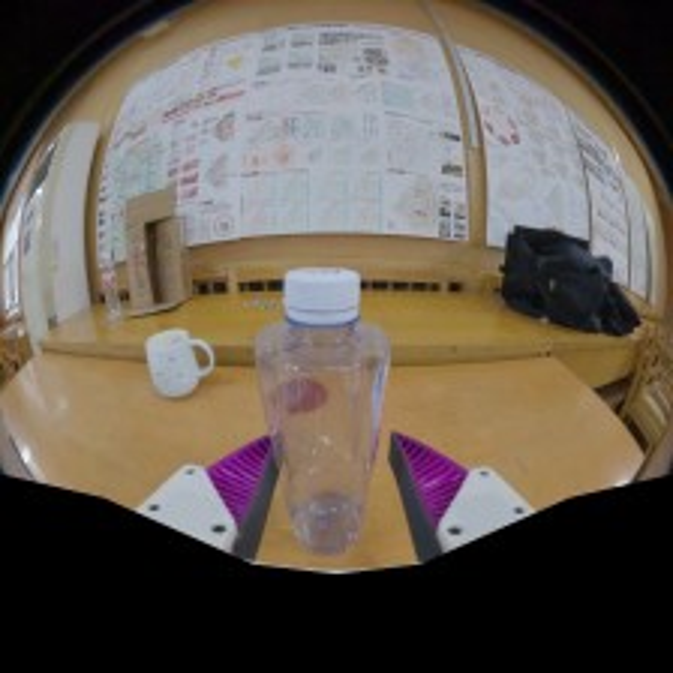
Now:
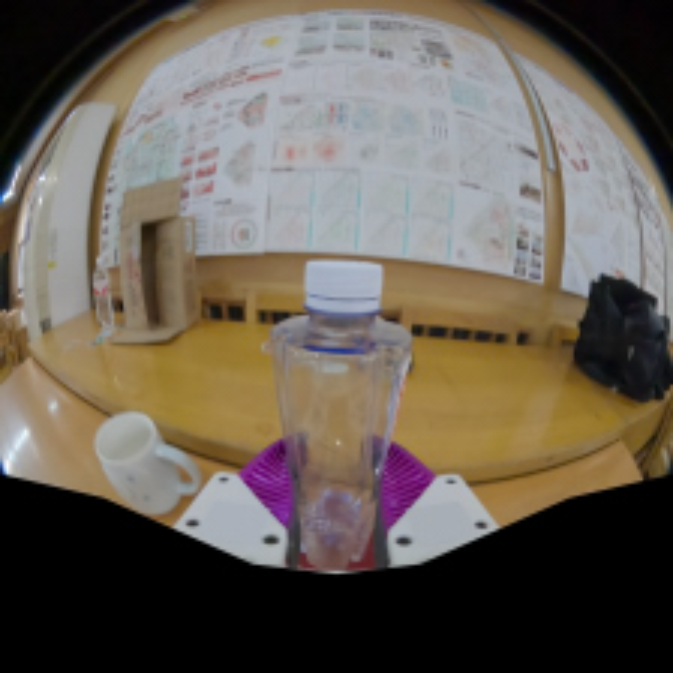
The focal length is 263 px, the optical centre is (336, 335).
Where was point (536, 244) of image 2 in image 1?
[458, 211]
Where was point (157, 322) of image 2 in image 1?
[159, 300]
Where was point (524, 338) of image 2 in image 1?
[457, 287]
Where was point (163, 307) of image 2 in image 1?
[164, 287]
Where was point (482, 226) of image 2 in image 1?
[407, 202]
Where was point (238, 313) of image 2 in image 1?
[222, 288]
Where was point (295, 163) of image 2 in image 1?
[260, 168]
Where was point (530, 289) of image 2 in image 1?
[457, 247]
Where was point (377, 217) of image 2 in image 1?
[323, 204]
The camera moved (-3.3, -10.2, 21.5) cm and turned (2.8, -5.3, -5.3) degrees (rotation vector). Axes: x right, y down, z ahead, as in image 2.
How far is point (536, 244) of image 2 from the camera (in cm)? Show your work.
Same point in image 1: (458, 211)
Lens distortion: too large to triangulate
Estimated depth ~ 57.7 cm
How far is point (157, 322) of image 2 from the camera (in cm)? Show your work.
Same point in image 1: (159, 300)
Lens distortion: too large to triangulate
Estimated depth ~ 62.4 cm
